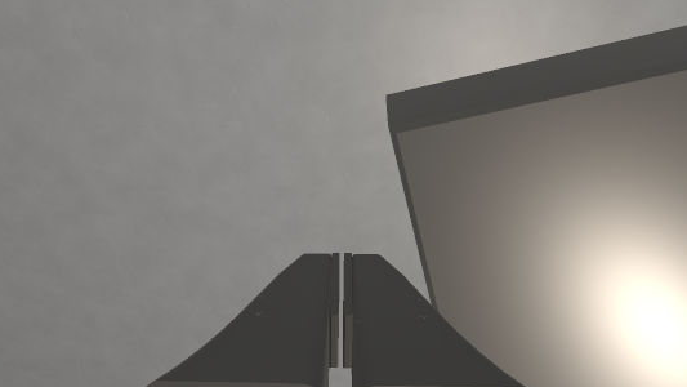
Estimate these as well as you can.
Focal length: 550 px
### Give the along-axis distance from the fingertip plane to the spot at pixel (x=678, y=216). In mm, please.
23 mm

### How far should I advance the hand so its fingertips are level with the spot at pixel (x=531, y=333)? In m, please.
0.026 m

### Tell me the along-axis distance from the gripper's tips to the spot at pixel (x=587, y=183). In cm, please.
2.4 cm

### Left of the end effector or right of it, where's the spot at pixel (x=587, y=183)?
right

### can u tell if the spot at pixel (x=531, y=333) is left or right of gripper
right

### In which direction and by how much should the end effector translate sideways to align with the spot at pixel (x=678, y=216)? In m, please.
right by 0.103 m

